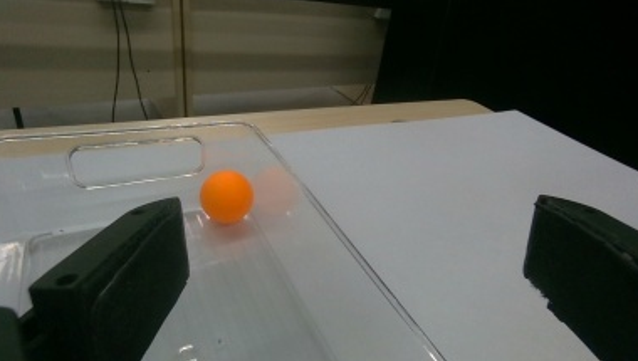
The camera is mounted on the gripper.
How far is point <138, 115> beyond point <370, 303> as seen from the camera?
(A) 0.81 m
(B) 1.25 m
=> (B) 1.25 m
depth check: point <158, 108> vs point <5, 9>, which is farther
(A) point <5, 9>
(B) point <158, 108>
=> (B) point <158, 108>
From where this photo was taken, how far away is point <405, 89>?
(A) 3.06 m
(B) 6.38 m
(C) 1.46 m
(D) 0.70 m
=> (C) 1.46 m
